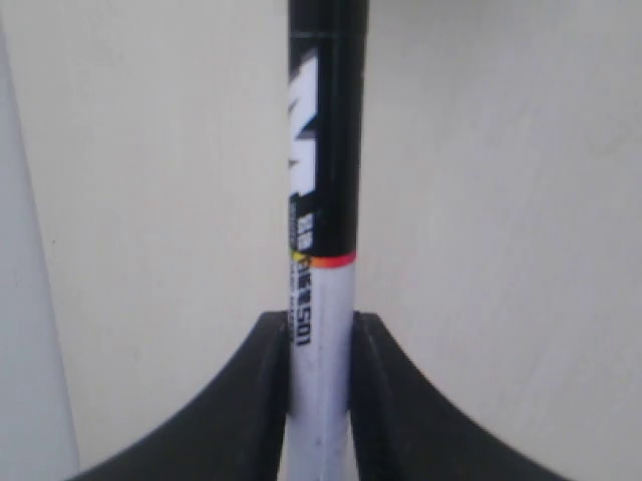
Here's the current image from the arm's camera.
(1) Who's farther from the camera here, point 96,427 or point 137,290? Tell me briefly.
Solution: Probably point 96,427.
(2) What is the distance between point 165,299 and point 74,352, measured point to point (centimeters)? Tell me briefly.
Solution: Just about 12.8 cm.
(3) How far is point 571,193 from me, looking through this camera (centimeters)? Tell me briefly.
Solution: Close to 14.3 cm.
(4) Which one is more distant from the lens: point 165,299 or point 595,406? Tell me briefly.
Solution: That's point 165,299.
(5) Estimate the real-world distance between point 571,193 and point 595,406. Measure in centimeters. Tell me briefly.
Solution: About 7.2 cm apart.
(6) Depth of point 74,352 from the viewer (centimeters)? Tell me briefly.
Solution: About 34.9 cm from the camera.
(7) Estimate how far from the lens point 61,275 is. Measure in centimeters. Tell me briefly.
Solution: Looks like 32.1 cm.
